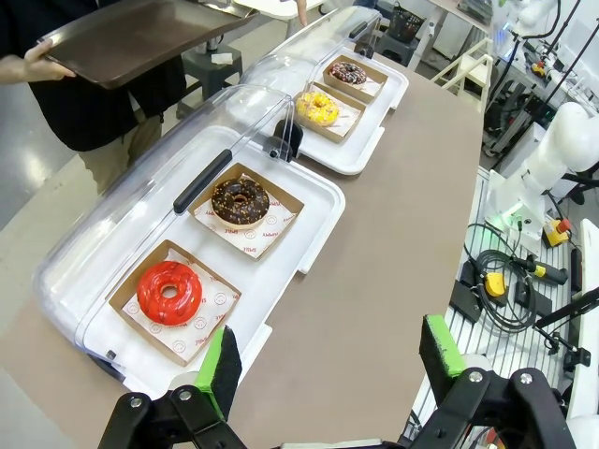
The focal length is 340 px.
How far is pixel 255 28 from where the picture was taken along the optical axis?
2.551m

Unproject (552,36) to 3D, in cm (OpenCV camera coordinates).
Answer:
(177.3, -133.8, 159.5)

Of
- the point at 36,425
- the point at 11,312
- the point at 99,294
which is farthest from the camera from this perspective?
the point at 11,312

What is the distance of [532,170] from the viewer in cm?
74.9

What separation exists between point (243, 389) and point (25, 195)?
1746 mm

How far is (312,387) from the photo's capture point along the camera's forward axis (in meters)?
0.443

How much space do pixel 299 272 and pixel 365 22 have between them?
1.732ft

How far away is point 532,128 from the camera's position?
157.7cm

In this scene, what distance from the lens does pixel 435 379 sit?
4.09 inches

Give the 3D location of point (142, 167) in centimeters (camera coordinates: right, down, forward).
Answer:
(-19.3, -7.6, 38.7)

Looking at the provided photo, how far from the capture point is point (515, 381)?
7.9cm

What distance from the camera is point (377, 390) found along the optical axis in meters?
0.456

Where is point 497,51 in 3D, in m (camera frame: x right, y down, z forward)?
(1.142, -1.015, 1.521)

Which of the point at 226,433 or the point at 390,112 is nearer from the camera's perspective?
the point at 226,433

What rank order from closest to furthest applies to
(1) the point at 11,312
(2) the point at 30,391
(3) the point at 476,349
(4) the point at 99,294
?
(4) the point at 99,294, (2) the point at 30,391, (3) the point at 476,349, (1) the point at 11,312

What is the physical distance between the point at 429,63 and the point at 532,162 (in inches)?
94.12

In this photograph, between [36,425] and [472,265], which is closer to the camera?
[472,265]

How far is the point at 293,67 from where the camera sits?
0.522 metres

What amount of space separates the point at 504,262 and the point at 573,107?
45.8cm

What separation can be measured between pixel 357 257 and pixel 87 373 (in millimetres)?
459

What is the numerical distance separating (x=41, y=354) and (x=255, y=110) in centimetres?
47.3

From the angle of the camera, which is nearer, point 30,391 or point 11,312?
point 30,391

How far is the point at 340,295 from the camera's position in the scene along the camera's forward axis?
522mm
